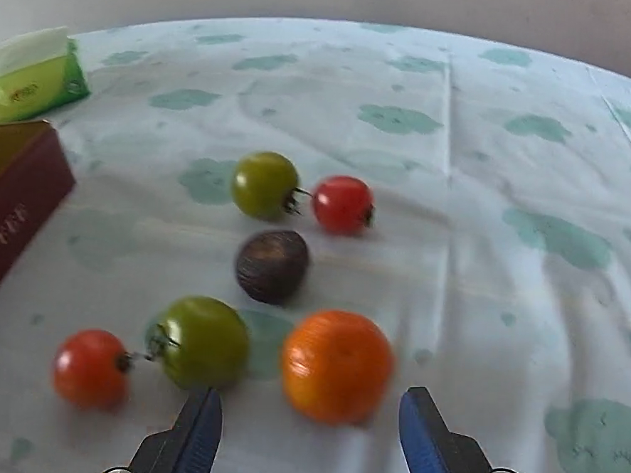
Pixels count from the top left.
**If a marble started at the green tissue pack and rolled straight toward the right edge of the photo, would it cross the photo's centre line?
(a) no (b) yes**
(b)

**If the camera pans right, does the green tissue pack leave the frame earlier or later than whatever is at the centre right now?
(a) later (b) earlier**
(b)

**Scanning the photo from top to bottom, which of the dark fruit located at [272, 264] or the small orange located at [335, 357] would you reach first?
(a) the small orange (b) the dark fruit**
(b)

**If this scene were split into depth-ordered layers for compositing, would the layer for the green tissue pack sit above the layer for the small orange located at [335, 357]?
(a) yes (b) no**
(b)

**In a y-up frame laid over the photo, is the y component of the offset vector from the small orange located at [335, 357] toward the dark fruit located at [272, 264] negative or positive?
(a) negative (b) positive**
(b)

